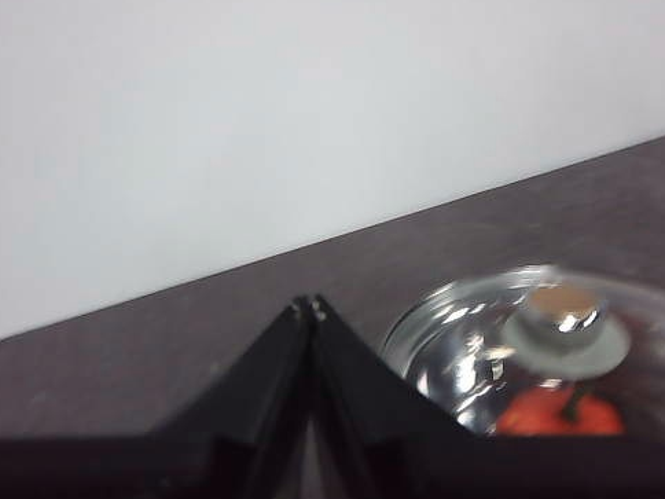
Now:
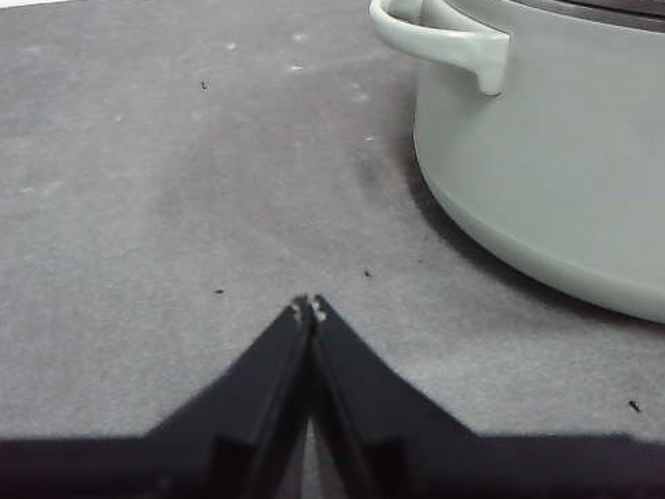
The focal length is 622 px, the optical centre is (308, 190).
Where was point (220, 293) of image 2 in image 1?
out of view
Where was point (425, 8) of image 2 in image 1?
hidden
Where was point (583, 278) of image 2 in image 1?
out of view
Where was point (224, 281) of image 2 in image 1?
out of view
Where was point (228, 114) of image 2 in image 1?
hidden
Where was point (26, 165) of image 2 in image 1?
out of view
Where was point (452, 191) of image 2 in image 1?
out of view
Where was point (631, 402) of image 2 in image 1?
out of view
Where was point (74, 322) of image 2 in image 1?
out of view
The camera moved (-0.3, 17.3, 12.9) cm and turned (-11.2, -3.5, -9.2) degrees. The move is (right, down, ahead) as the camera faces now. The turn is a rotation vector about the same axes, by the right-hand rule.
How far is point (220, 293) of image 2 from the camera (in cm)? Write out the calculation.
In image 1: out of view, so can't triangulate
Depth: about 30.5 cm
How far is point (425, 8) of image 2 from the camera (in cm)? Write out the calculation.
In image 1: hidden, so can't triangulate
Depth: about 29.1 cm
